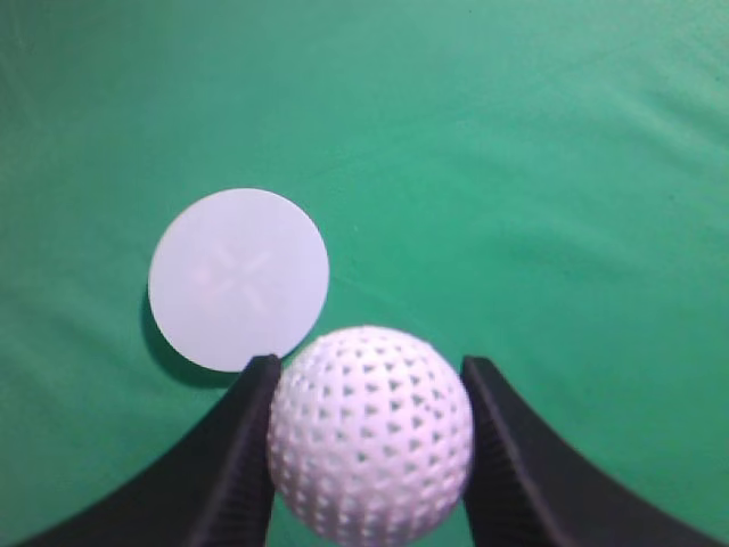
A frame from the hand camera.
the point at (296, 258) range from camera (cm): 35.6
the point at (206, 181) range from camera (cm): 39.0
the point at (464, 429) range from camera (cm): 9.7
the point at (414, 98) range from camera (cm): 36.3
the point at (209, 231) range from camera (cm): 37.0
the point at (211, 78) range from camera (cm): 40.9
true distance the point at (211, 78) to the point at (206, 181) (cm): 8.0
